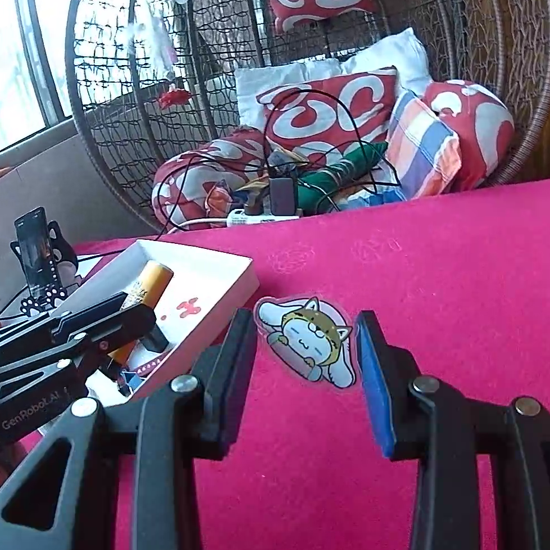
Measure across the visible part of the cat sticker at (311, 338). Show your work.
Physical size ≈ 2.6 cm
Endpoints: (286, 365), (338, 310)
Size in the image = √((338 − 286)² + (365 − 310)²) = 76 px
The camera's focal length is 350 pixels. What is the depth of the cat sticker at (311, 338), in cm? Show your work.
Distance = focal length × physical size ÷ size in the image = 350 × 2.6 ÷ 76 = 12.0 cm
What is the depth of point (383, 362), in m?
0.087
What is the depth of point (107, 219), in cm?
83.5
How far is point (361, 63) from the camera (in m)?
0.919
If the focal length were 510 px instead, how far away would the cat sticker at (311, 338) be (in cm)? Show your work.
Distance = focal length × physical size ÷ size in the image = 510 × 2.6 ÷ 76 = 17.4 cm
